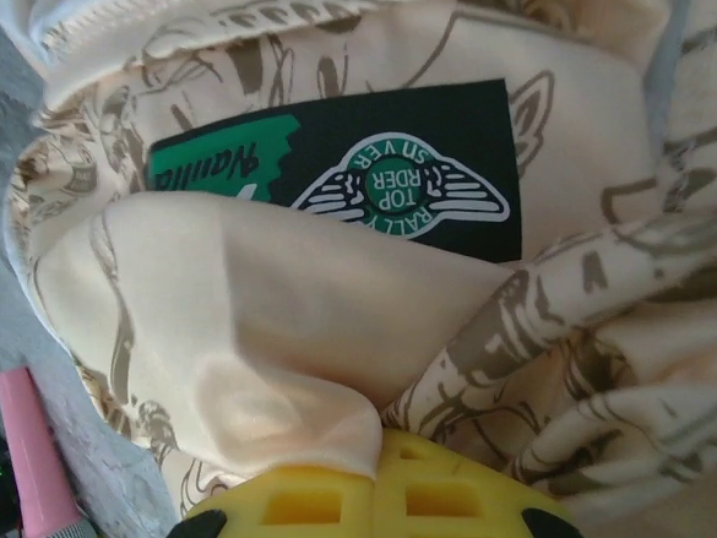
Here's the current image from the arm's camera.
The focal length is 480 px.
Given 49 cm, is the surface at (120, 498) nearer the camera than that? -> yep
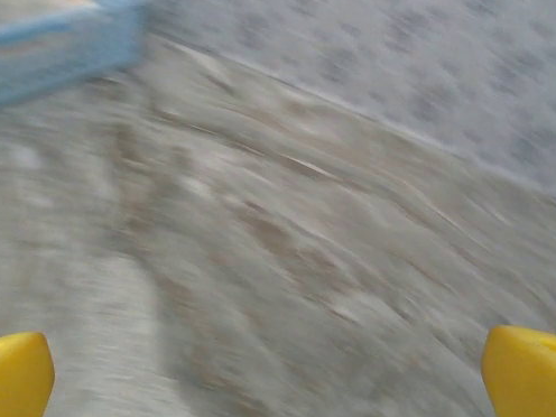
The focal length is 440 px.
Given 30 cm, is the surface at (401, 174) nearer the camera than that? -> nope
